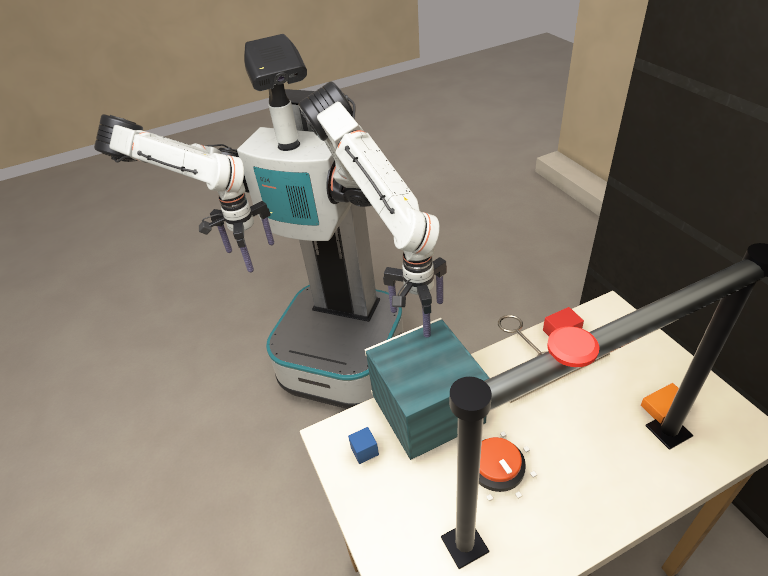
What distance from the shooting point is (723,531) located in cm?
178.1

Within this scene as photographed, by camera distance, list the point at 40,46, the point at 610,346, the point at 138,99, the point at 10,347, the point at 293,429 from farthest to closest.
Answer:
the point at 138,99, the point at 40,46, the point at 10,347, the point at 293,429, the point at 610,346

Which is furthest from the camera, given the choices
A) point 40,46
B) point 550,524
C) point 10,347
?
point 40,46

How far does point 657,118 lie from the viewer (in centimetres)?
156.8

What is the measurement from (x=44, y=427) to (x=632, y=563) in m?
2.33

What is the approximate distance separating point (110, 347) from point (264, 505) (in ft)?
3.98

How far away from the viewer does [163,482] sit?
2078mm

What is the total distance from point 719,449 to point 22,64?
4581 millimetres

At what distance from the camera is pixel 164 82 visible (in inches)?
167.17

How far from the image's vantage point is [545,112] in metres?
4.06

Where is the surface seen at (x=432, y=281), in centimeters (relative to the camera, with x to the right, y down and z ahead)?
(10.8, -1.4, 120.3)

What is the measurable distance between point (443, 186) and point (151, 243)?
1.81m

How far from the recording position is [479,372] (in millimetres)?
1157

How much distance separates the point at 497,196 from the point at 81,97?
317.0 centimetres

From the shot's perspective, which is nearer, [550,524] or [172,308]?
[550,524]

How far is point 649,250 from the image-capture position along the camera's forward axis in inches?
70.02

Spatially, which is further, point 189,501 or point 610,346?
point 189,501

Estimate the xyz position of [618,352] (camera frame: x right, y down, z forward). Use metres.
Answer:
(0.596, 0.164, 1.379)

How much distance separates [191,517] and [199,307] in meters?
1.13

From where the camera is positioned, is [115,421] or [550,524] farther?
[115,421]

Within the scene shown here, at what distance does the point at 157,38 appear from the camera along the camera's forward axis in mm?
4048

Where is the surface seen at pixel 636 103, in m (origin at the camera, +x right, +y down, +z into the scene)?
(0.753, -0.550, 1.617)

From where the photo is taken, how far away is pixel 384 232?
312.9 cm
